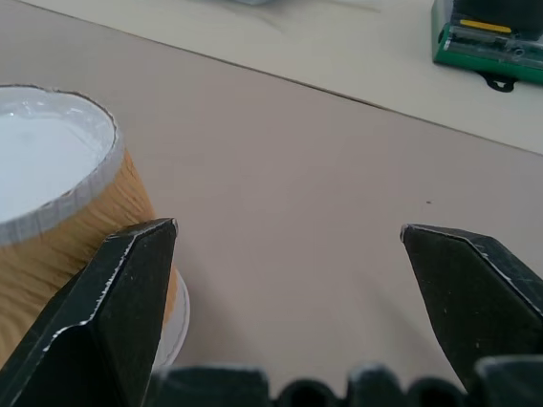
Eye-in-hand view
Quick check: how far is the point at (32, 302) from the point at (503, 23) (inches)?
The distance is about 15.0 inches.
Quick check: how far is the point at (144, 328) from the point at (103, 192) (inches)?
The distance is about 1.4 inches.
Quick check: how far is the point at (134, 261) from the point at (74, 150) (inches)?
The distance is about 1.6 inches.
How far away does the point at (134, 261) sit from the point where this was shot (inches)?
The camera is 2.7 inches from the point at (134, 261).
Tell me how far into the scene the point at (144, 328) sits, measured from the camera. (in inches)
It's roughly 2.8 inches from the lens.
